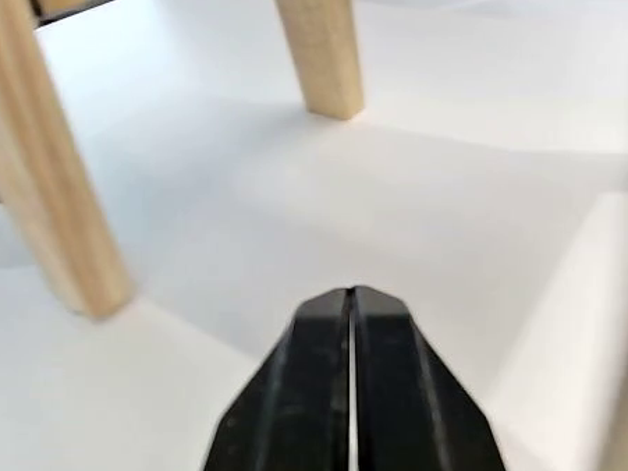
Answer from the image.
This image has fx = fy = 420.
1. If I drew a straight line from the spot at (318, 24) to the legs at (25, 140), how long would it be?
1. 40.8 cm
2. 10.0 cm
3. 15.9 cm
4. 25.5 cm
3
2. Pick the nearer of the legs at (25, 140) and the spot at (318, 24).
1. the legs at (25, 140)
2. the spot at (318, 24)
1
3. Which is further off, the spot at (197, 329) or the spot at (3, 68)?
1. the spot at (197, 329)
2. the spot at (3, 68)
1
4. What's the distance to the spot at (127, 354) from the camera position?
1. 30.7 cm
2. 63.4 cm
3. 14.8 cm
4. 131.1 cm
3
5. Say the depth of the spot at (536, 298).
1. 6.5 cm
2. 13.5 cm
2
